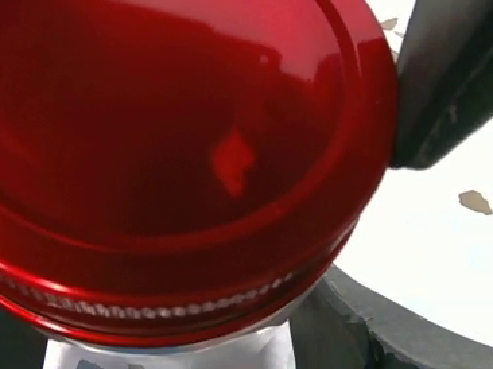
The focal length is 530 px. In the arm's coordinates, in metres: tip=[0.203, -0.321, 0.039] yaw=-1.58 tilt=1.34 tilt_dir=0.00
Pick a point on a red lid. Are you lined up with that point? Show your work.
Red lid: at (142, 88)
Going straight down, the gripper lands at: (170, 249)
Gap right in the picture ≈ 0.004 m
Gap up in the picture ≈ -0.013 m (as if seen from straight overhead; perspective puts the point's pixel above the landing spot)
Picture right, in the arm's axes = (cos(yaw), sin(yaw)) = (cos(-1.58), sin(-1.58)) = (-0.009, -1.000)
Picture up, in the arm's axes = (-sin(yaw), cos(yaw)) = (1.000, -0.009)
Move = gap right · picture right + gap up · picture up = 0.004 · (-0.009, -1.000) + (-0.013) · (1.000, -0.009) = (-0.013, -0.004) m
Target = tip + move = (0.203, -0.321) + (-0.013, -0.004) = (0.190, -0.325) m
Distance to move = √((-0.013)² + (-0.004)²) = 0.014 m
Lined up (within 0.02 m)? 0.014 < 0.02, so yes
